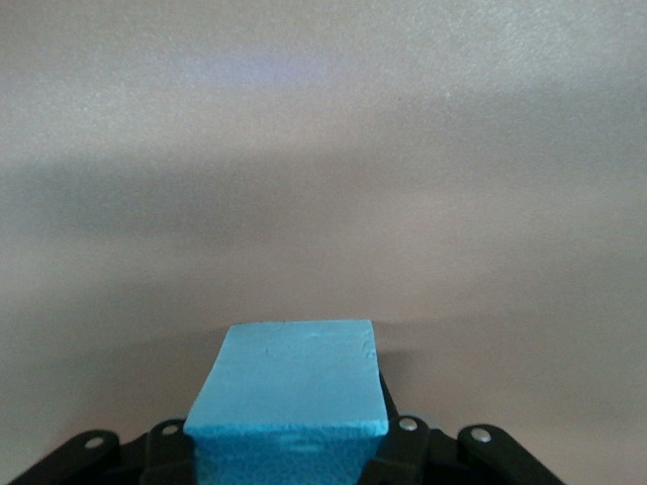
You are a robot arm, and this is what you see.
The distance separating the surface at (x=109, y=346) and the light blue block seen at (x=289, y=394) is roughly 0.097 meters.
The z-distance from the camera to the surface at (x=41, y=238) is 0.154 meters.
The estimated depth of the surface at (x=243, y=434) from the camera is 0.108 meters.
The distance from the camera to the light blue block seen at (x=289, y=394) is 0.122 meters.
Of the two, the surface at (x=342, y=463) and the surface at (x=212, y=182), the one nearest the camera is the surface at (x=342, y=463).
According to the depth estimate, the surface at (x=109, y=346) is 0.171 meters from the camera.
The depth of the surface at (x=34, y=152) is 0.142 meters.
